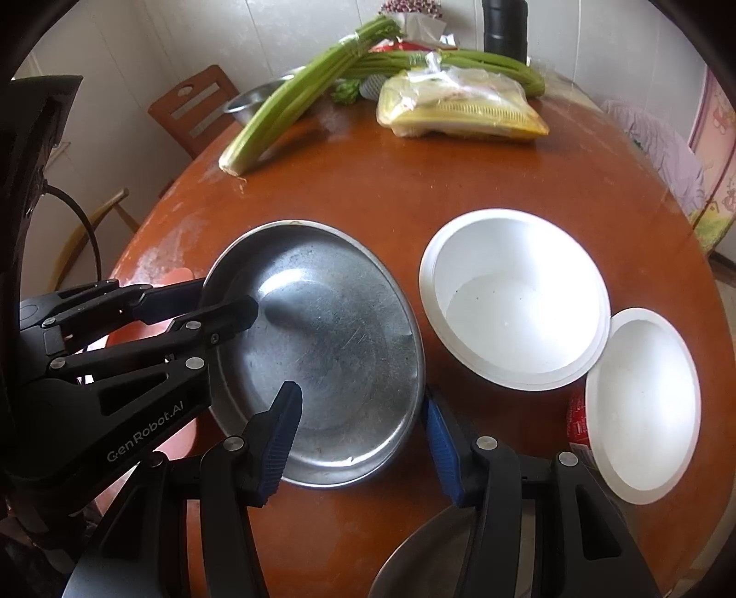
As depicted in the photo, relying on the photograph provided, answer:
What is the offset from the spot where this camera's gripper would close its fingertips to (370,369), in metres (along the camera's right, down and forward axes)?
(0.002, -0.011, 0.001)

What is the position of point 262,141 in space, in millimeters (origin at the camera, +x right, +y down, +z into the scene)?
(-130, -223, 301)

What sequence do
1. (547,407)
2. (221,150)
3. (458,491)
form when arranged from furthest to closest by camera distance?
(221,150)
(547,407)
(458,491)

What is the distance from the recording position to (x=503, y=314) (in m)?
0.168

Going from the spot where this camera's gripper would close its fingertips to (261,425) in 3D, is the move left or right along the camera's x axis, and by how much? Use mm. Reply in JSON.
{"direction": "left", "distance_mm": 35}

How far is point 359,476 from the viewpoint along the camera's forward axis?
0.116m

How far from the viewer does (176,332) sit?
0.311ft

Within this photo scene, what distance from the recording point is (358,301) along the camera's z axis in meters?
0.131

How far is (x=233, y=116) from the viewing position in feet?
1.172

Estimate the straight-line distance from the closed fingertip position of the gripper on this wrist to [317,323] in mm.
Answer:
41

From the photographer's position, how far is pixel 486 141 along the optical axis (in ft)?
0.908

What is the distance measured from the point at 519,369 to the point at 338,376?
0.106 m

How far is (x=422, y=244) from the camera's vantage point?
0.213 m

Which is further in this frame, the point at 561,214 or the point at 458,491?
the point at 561,214

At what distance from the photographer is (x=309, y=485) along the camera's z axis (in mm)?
119

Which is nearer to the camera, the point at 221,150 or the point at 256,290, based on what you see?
the point at 256,290

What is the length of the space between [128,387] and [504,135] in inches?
15.37

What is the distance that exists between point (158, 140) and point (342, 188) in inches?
46.12

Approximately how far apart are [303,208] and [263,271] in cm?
13.9

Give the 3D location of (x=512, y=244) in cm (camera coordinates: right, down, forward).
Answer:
(9.4, -4.4, 15.7)

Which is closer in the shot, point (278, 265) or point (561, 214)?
point (278, 265)

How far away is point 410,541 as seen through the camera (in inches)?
3.50

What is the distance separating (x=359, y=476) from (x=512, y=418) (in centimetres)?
9.5

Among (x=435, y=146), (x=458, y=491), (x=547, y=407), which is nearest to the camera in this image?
(x=458, y=491)

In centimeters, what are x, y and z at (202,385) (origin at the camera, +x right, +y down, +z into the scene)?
(-5.3, 2.4, 8.2)

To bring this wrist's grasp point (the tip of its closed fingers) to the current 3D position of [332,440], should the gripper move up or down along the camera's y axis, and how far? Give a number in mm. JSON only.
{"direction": "down", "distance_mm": 28}

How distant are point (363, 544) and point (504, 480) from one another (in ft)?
0.380
